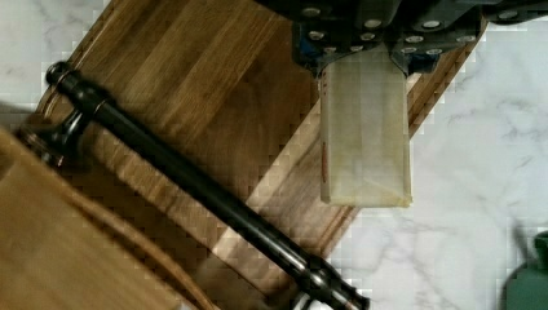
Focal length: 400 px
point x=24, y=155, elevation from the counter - 0.11 m
